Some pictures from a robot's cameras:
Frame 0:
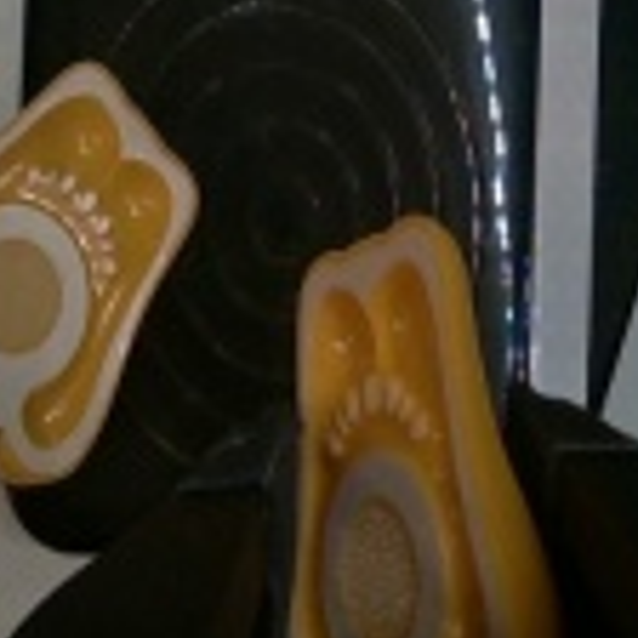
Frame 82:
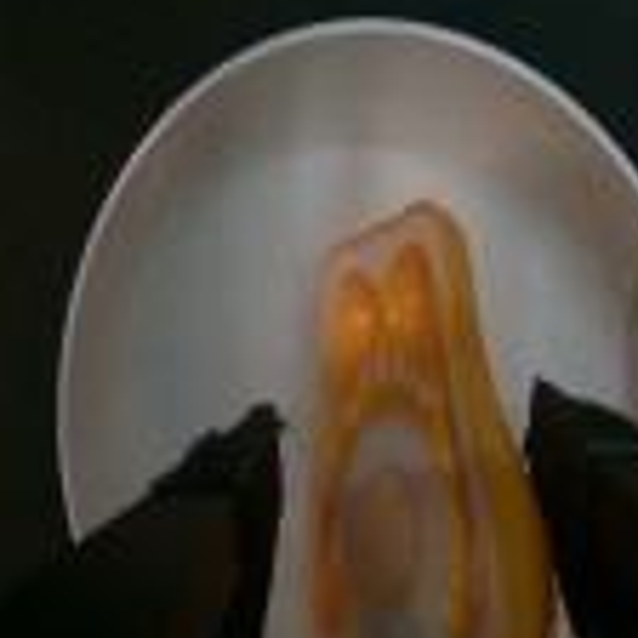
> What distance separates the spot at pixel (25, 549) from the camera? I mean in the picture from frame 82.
19.6 centimetres.
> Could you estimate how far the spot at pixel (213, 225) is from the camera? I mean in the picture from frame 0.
Somewhere near 21.4 centimetres.
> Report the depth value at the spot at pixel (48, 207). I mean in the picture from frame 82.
That's 18.4 centimetres.
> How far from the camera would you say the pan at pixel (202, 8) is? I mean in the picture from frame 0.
Maybe 21.6 centimetres.
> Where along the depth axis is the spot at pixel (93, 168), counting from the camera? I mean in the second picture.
I'd estimate 18.1 centimetres.
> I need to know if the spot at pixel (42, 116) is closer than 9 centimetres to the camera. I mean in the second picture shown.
no
